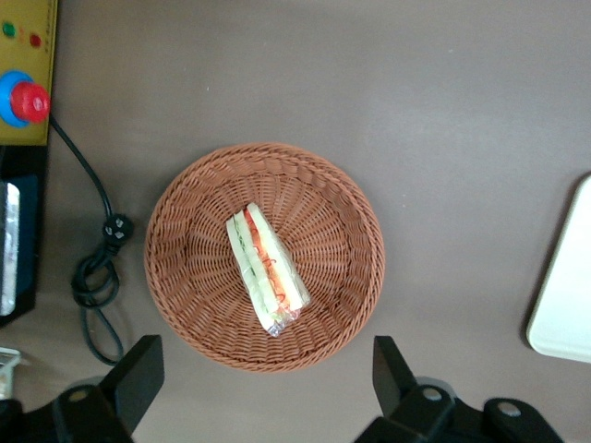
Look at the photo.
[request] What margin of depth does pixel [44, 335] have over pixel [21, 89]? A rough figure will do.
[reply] 6 inches
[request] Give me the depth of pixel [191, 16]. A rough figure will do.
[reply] 17 inches
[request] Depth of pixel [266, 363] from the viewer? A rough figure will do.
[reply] 18 inches
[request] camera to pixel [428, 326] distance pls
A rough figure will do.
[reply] 20 inches
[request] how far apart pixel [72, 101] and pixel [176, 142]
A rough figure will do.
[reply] 5 inches
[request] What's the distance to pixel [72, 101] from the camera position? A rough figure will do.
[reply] 18 inches
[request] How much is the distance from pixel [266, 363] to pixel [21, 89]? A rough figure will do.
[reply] 16 inches
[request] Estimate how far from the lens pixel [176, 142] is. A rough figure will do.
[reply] 18 inches
